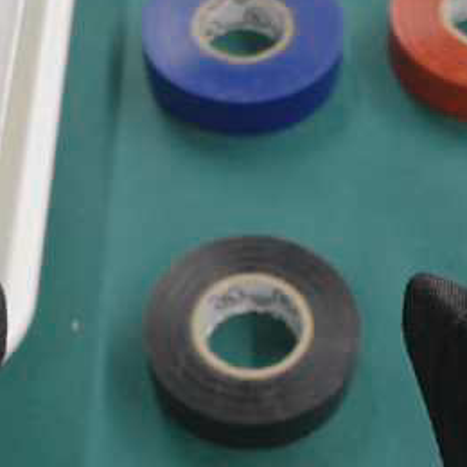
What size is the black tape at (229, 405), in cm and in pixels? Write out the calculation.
True size ≈ 6.4 cm
Edges: (146, 342), (358, 342)
Size in pixels = 358 − 146 = 212 px
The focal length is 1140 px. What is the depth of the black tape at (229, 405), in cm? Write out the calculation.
Depth = focal length × true size / size in pixels = 1140 × 6.4 / 212 = 34.4 cm
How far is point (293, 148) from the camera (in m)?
0.411
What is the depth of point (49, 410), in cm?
35.7
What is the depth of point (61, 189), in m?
0.402
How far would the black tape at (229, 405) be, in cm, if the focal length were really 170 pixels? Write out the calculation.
Depth = focal length × true size / size in pixels = 170 × 6.4 / 212 = 5.1 cm
